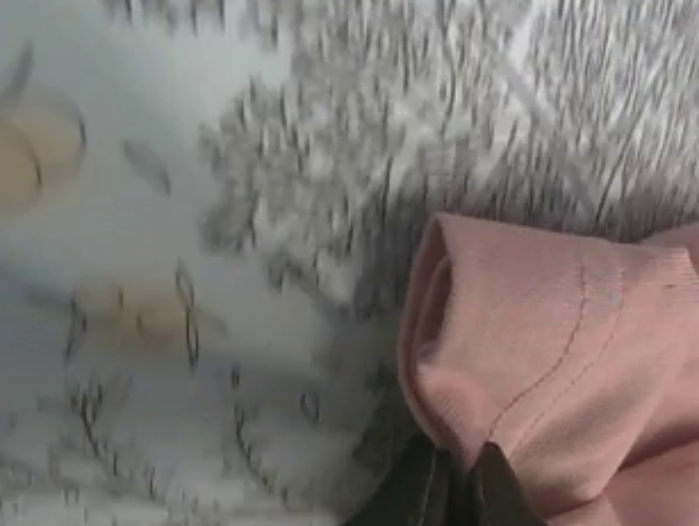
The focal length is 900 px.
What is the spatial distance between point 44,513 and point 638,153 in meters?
0.103

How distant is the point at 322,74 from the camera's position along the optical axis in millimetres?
105

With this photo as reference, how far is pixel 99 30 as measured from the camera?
0.093 m

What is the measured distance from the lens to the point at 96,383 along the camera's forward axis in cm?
12.1

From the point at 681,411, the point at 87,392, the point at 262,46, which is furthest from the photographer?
the point at 681,411

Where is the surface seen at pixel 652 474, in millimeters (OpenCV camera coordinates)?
(64, 45, 181)

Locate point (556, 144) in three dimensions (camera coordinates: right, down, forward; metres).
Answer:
(0.030, -0.017, 0.127)

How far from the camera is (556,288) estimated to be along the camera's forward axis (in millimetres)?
129

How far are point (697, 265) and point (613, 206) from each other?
2.1 centimetres

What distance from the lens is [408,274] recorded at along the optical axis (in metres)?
0.132

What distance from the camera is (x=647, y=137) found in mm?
134

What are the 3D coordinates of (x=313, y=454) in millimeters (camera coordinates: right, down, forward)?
(-6, 32, 150)

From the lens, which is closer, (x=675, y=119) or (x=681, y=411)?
(x=675, y=119)

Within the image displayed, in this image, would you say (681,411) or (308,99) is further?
(681,411)

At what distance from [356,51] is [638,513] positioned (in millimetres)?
122

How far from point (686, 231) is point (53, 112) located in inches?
3.97

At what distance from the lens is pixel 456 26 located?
108 mm

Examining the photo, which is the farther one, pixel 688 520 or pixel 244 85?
pixel 688 520

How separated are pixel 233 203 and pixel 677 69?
2.62 inches

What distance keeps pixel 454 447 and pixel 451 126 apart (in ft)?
0.156

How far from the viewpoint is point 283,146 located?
4.30 inches

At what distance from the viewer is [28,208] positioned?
0.333 ft

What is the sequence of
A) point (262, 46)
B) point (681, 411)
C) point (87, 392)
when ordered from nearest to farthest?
point (262, 46)
point (87, 392)
point (681, 411)
